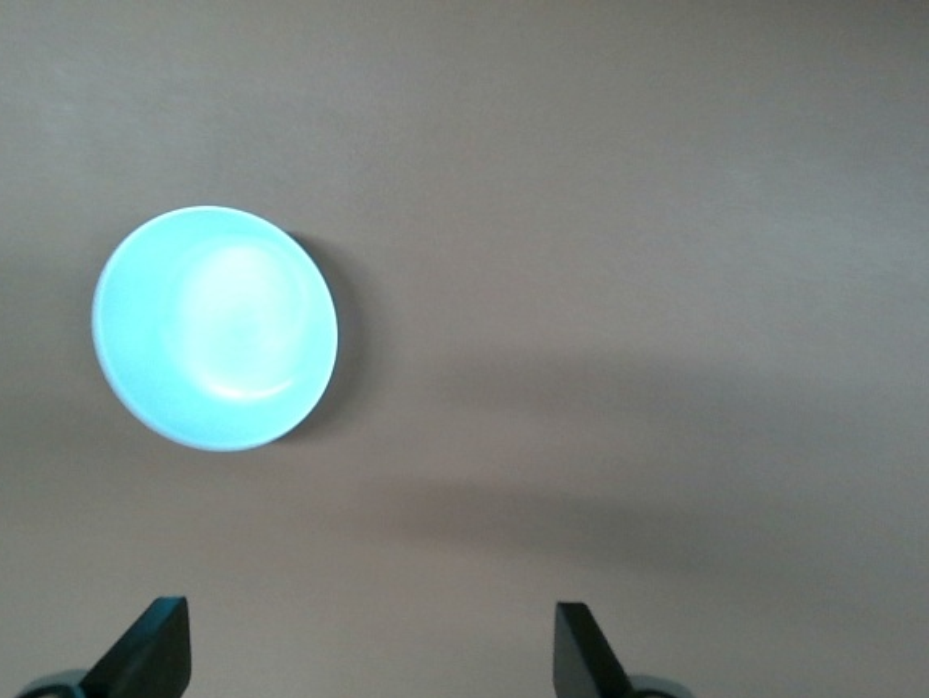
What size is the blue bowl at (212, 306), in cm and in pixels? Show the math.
Physical size: about 12.2 cm
Edge pixels: (214, 206), (214, 449)
Size in pixels = 449 - 206 = 243 px
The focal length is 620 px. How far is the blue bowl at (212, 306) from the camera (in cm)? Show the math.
Distance from the camera = focal length * physical size / size in pixels = 620 * 12.2 / 243 = 31.1 cm
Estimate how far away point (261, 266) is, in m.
0.335
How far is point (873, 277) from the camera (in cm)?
33.8
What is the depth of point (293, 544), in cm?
37.7
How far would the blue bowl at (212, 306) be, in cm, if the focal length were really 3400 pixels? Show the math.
Distance from the camera = focal length * physical size / size in pixels = 3400 * 12.2 / 243 = 170.7 cm
